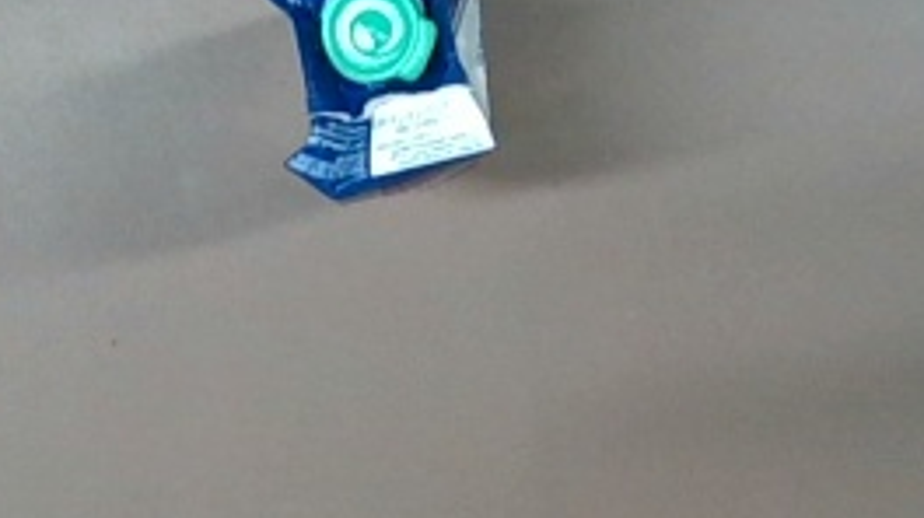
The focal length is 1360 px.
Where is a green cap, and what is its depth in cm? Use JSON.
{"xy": [379, 40], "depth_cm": 41.1}
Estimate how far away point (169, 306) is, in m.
0.625
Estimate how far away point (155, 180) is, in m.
0.613
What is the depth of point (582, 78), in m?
0.602
